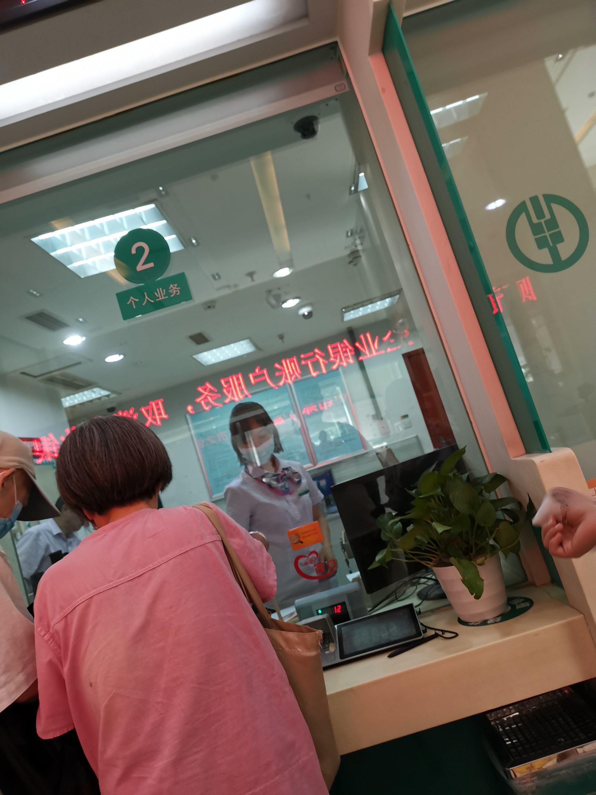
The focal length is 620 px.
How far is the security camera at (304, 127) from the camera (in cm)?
251.9
